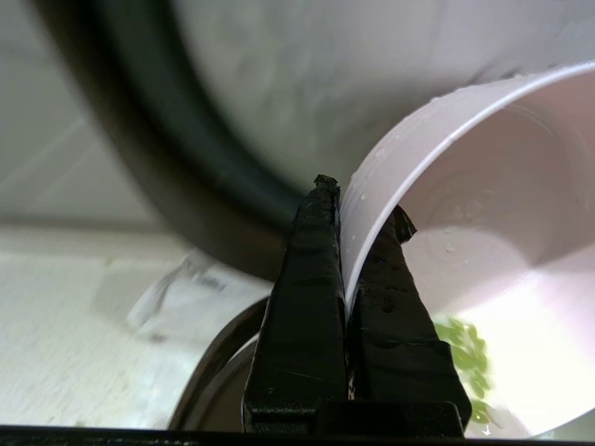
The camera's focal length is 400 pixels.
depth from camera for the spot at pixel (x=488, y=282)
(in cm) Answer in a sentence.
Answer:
The spot at pixel (x=488, y=282) sits about 17.1 centimeters away.
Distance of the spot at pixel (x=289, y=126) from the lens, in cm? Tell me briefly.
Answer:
About 31.6 centimeters from the camera.
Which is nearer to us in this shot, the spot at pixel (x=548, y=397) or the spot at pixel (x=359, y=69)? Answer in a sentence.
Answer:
The nearer one is the spot at pixel (x=548, y=397).
